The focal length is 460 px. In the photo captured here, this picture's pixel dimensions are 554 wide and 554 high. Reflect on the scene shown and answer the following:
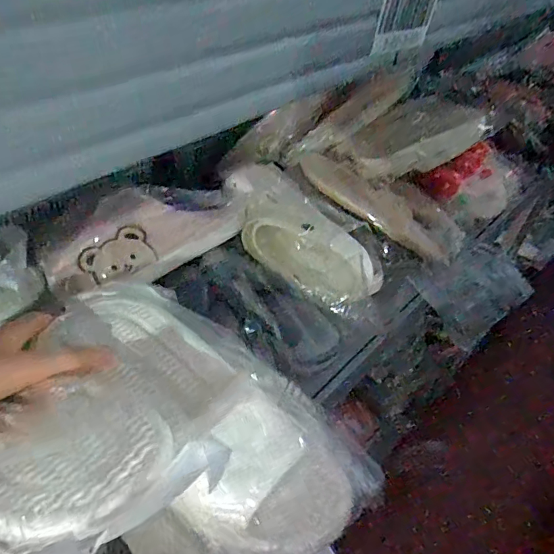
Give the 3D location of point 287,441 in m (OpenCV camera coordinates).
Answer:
(0.007, 0.120, 0.340)

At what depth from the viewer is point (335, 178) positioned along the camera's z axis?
0.63 metres

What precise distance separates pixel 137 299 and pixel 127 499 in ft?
0.72

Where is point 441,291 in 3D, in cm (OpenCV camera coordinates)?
(21.5, 1.9, 60.7)

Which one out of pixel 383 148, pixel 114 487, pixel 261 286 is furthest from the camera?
pixel 383 148

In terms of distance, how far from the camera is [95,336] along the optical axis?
1.306ft

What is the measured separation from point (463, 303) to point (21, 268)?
1.743ft

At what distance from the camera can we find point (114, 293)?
0.44 m

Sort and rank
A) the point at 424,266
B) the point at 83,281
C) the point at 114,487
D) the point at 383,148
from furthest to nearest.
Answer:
the point at 383,148, the point at 424,266, the point at 83,281, the point at 114,487

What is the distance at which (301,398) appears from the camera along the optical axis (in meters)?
0.43

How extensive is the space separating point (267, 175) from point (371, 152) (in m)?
0.17

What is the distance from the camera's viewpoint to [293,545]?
0.31m

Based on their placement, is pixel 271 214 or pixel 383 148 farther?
pixel 383 148

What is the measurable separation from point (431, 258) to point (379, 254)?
0.244 ft

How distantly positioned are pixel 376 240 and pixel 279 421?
31.4cm

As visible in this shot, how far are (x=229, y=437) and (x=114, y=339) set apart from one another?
139 mm

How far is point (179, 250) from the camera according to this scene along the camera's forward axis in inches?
21.06

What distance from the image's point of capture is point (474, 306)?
0.61 metres

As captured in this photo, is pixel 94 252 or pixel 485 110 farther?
pixel 485 110

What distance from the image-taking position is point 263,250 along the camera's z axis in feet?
1.87

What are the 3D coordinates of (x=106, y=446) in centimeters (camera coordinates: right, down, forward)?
(-10.3, 10.3, 28.2)

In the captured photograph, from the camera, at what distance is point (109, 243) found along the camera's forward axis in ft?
1.72
